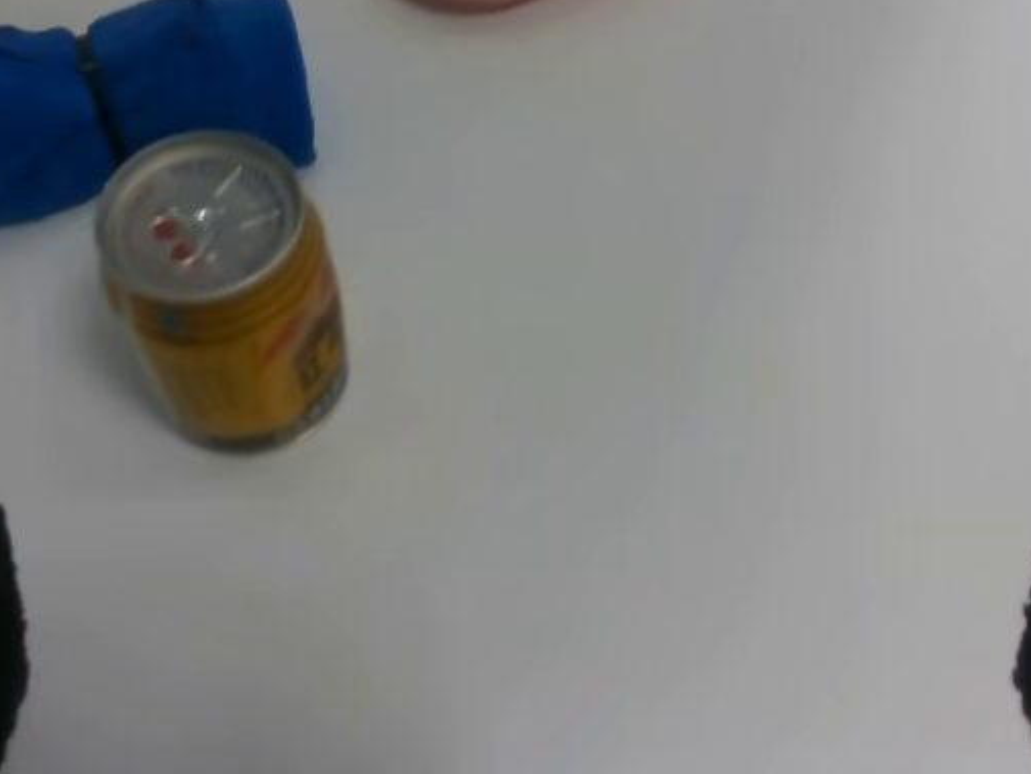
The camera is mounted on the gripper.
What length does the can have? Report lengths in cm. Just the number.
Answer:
10.5
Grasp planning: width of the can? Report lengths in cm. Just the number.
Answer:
6.3
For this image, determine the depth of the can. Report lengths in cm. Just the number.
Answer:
34.4
